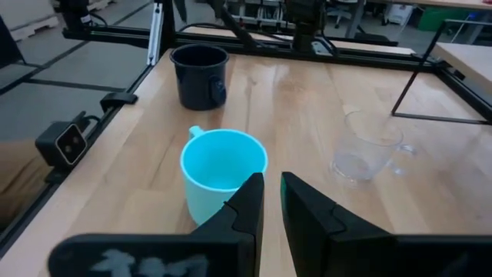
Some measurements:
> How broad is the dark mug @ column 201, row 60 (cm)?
8.0cm
